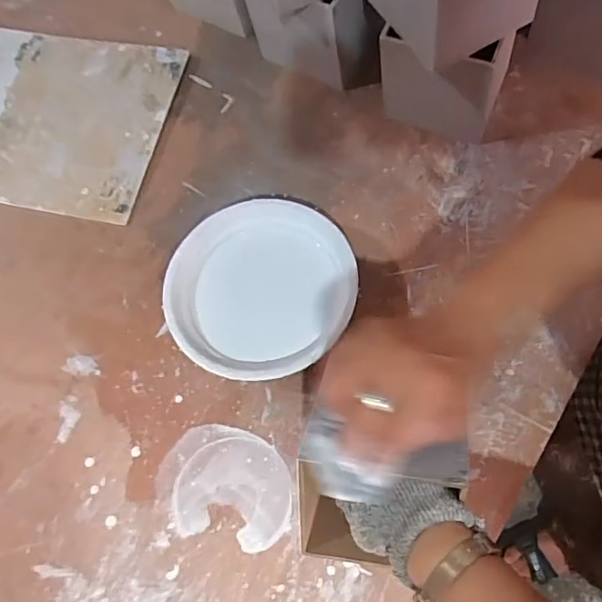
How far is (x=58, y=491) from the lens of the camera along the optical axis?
521 millimetres

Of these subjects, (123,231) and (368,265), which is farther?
(123,231)

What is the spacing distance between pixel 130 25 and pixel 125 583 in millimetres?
636

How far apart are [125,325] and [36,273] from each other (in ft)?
0.381

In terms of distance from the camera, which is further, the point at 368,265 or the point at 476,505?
the point at 368,265

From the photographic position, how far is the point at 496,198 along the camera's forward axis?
1.799ft

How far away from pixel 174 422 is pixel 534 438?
1.093ft

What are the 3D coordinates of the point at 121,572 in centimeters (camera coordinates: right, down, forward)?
(-15.2, 23.7, 48.3)

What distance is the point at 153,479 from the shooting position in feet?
1.673

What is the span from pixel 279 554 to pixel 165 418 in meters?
0.166

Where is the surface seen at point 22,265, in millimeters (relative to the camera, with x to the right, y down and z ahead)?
(-286, -34, 621)

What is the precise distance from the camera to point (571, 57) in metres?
0.568

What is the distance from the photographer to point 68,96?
69.3 cm

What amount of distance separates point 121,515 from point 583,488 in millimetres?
915

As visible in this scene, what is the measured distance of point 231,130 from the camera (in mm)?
652

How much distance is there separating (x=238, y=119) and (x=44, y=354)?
0.327m

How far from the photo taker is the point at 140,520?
498mm

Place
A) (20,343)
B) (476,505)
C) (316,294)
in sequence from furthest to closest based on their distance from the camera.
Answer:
(20,343) → (316,294) → (476,505)

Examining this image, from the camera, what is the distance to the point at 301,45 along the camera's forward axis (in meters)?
0.616

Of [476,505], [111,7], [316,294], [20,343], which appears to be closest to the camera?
[476,505]

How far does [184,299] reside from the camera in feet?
1.721

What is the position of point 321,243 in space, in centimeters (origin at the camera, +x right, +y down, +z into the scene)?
(2.2, -5.2, 52.0)

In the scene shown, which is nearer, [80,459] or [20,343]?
[80,459]
